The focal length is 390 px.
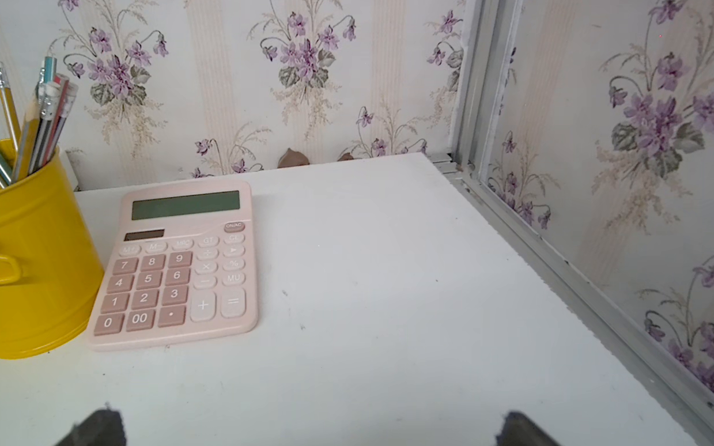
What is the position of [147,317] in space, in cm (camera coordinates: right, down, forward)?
(-14.6, 6.1, 25.1)

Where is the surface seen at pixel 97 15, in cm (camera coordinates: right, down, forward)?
(-27.9, -20.7, 37.1)

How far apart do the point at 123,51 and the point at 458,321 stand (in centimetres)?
42.4

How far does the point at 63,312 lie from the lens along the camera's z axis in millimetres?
238

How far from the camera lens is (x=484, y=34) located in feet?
1.578

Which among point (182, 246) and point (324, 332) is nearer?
point (324, 332)

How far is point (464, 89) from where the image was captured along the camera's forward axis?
52.3 cm

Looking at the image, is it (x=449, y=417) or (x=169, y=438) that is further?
(x=449, y=417)

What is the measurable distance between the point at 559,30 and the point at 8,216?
0.485 m

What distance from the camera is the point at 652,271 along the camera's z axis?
0.359m

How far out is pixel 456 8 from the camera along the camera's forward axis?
1.559ft

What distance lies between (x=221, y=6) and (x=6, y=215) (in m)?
0.308

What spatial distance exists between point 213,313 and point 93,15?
34.0 cm

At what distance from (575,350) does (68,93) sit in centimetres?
34.7

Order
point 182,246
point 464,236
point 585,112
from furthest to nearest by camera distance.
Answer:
1. point 585,112
2. point 464,236
3. point 182,246

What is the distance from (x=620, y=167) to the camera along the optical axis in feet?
1.227

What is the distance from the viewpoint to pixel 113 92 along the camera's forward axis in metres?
0.408

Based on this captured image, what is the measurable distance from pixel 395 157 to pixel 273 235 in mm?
204

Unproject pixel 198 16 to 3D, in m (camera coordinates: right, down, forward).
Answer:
(-0.177, -0.214, 0.401)

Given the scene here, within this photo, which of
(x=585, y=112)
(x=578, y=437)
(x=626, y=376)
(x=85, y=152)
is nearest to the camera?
(x=578, y=437)

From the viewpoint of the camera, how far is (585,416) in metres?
0.240

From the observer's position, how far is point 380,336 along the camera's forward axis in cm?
27.1

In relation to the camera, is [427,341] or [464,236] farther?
[464,236]
